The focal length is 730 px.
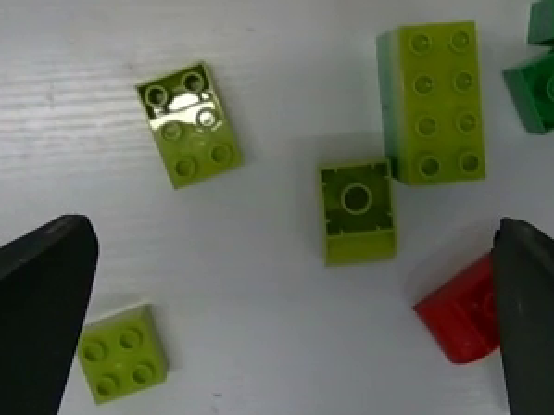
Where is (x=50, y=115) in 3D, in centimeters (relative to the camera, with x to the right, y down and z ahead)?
(-10.0, -4.1, 32.3)

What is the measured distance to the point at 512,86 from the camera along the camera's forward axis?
0.323 m

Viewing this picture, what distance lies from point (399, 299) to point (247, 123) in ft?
0.354

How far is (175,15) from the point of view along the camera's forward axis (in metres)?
0.320

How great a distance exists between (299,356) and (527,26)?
0.609ft

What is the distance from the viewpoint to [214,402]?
344mm

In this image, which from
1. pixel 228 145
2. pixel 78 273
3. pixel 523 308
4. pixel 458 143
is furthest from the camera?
pixel 228 145

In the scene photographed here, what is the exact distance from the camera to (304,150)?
33.0 centimetres

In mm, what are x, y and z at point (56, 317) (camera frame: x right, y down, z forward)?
(-39, 20, 134)

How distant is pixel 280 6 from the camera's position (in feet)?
1.053

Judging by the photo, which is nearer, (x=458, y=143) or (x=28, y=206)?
(x=458, y=143)

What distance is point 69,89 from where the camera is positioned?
32.2cm

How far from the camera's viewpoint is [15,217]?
0.329 meters

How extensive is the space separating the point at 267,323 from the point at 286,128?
0.294 feet

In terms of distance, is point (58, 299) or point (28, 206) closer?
point (58, 299)

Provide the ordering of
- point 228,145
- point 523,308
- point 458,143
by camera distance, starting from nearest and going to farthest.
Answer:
1. point 523,308
2. point 458,143
3. point 228,145

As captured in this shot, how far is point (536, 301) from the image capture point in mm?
112

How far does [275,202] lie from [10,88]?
0.418ft

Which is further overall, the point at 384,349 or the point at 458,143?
the point at 384,349

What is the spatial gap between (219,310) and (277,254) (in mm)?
36

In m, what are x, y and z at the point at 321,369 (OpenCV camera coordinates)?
(0.021, 0.075, 0.344)

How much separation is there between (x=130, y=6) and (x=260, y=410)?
0.193 metres

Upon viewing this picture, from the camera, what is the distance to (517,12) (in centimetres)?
32.6
